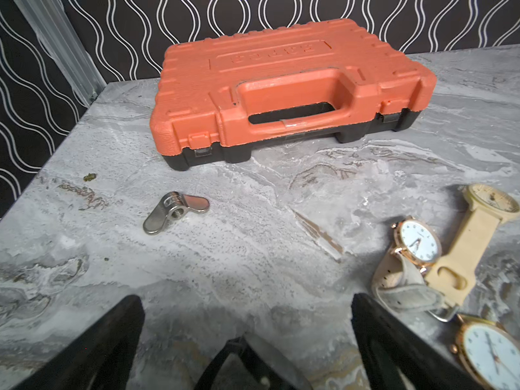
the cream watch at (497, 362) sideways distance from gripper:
13.3 centimeters to the right
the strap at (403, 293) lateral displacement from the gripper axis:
8.9 centimeters to the right
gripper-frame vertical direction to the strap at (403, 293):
down
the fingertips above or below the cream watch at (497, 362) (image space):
above
